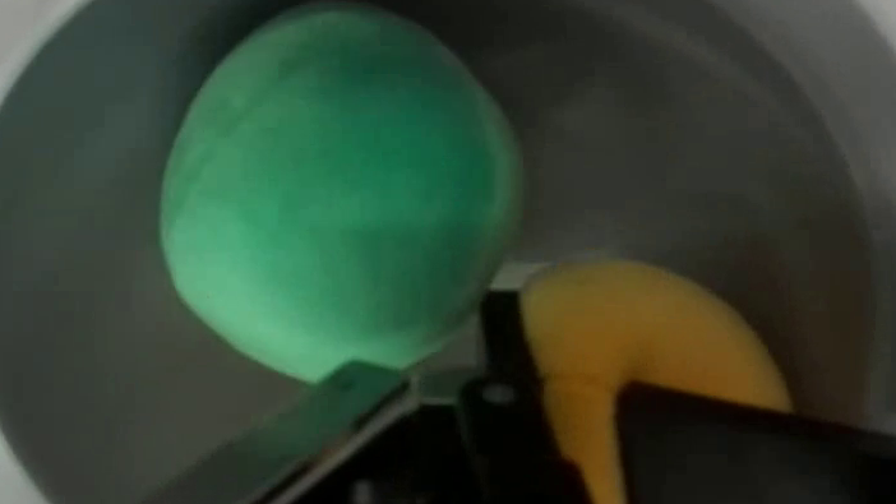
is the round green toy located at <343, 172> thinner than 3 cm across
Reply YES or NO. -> NO
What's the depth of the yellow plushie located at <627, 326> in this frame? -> Approximately 13.0 cm
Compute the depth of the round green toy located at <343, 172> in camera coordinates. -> Approximately 12.1 cm
